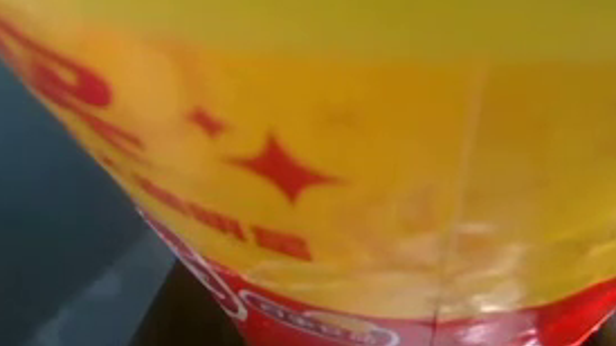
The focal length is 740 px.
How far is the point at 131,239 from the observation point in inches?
11.03

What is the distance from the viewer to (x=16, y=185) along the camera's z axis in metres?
0.290

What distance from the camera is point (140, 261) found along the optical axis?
0.273m

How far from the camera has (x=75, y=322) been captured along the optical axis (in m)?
0.262

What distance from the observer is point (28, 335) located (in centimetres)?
26.5

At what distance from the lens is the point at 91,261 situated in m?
0.276
